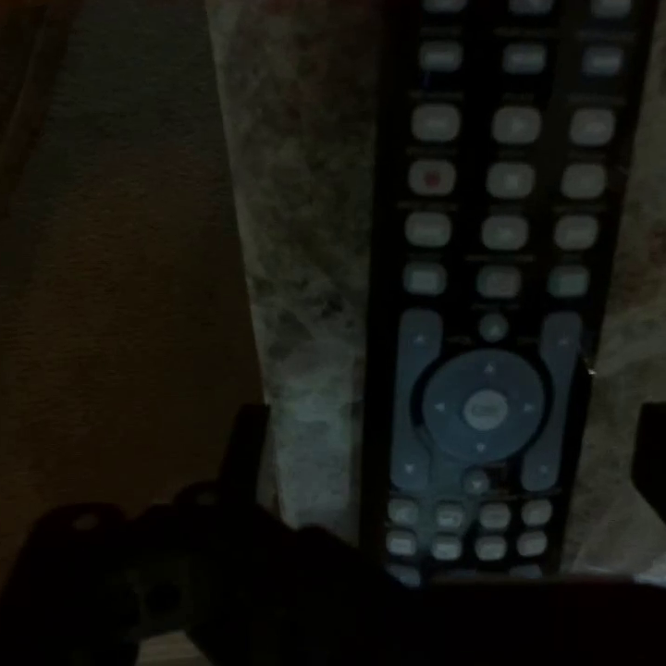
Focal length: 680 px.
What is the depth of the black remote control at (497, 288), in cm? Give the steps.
Physical span ≈ 4.8 cm
Endpoints: (370, 277), (606, 298)
Span in the image = √((606 − 370)² + (298 − 277)²) = 237 px
Depth = focal length × physical span / span in the image = 680 × 4.8 / 237 = 13.8 cm
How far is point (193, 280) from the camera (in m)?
0.73
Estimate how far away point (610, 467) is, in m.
0.18
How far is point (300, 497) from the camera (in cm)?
18.1
